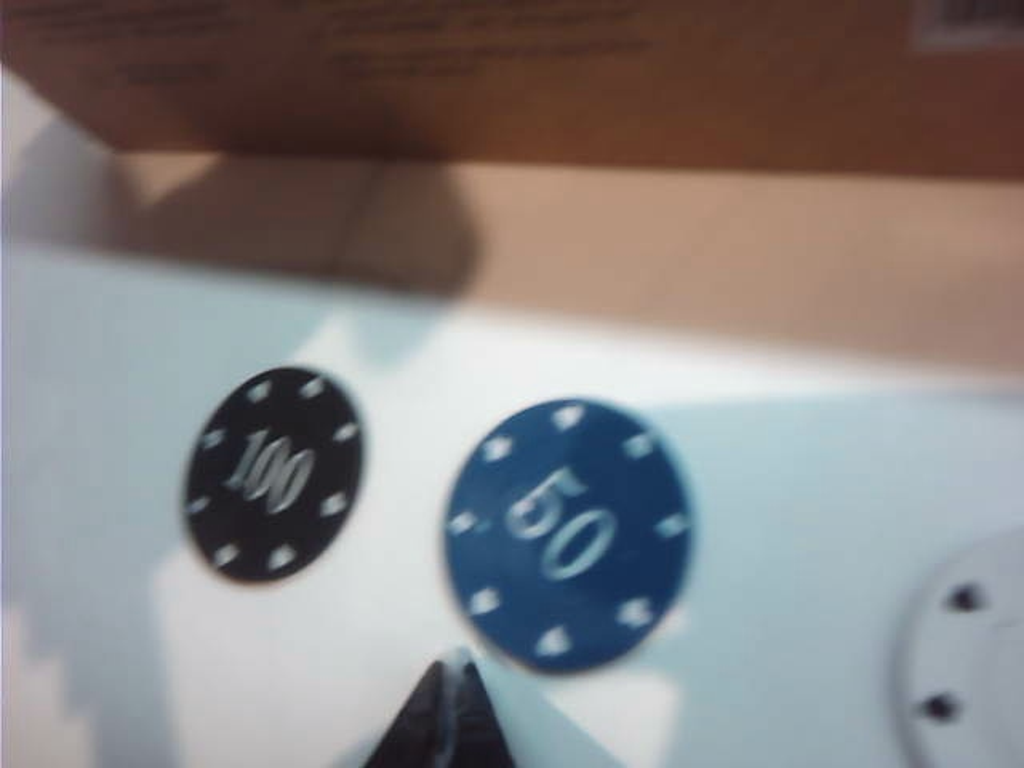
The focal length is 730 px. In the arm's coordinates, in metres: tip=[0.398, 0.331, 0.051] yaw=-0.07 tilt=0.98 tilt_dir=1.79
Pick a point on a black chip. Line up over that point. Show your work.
Black chip: pixel (276, 464)
Spot straight below the gripper: (486, 665)
Offset right in the picture ~ -0.042 m
Offset up in the picture ~ 0.033 m
Picture right, in the arm's axes = (cos(yaw), sin(yaw)) = (cos(-0.07), sin(-0.07)) = (0.998, -0.070)
Picture up, in the arm's axes = (-sin(yaw), cos(yaw)) = (0.070, 0.998)
Move = offset right * picture right + offset up * picture up = -0.042 * (0.998, -0.070) + 0.033 * (0.070, 0.998) = (-0.040, 0.036) m
New position = tip + move = (0.398, 0.331) + (-0.040, 0.036) = (0.358, 0.367) m
Distance to move = sqrt((-0.040)**2 + 0.036**2) = 0.054 m
Lined up before moving (within 0.02 m)? 0.054 >= 0.02, so no
